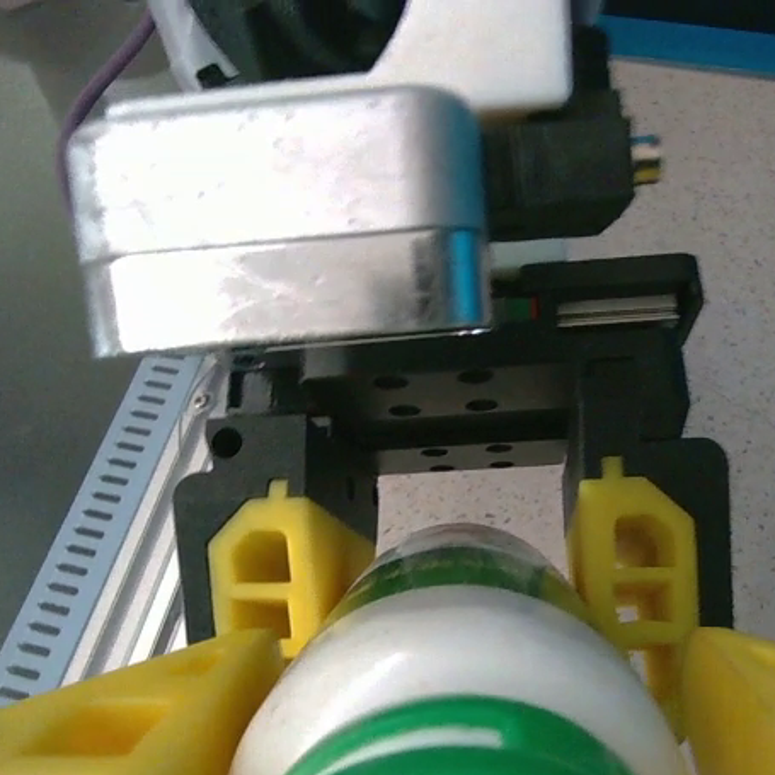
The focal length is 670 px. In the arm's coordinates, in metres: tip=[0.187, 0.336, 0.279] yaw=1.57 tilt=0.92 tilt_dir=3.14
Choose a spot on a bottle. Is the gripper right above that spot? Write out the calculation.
Bottle: pixel (470, 682)
Going straight down, the gripper lands at: (482, 663)
Error right in the image ≈ -0.001 m
Error up in the image ≈ -0.005 m
Image right, in the arm's axes = (cos(yaw), sin(yaw)) = (cos(1.57), sin(1.57)) = (0.001, 1.000)
Image up, in the arm's axes = (-sin(yaw), cos(yaw)) = (-1.000, 0.001)
Move = error right × image right + error up × image up = -0.001 × (0.001, 1.000) + (-0.005) × (-1.000, 0.001) = (0.005, -0.001) m
Goal = tip + move = (0.187, 0.336) + (0.005, -0.001) = (0.192, 0.335) m
Distance to move = √(0.005² + (-0.001)²) = 0.005 m
Lined up (within 0.02 m)? 0.005 < 0.02, so yes
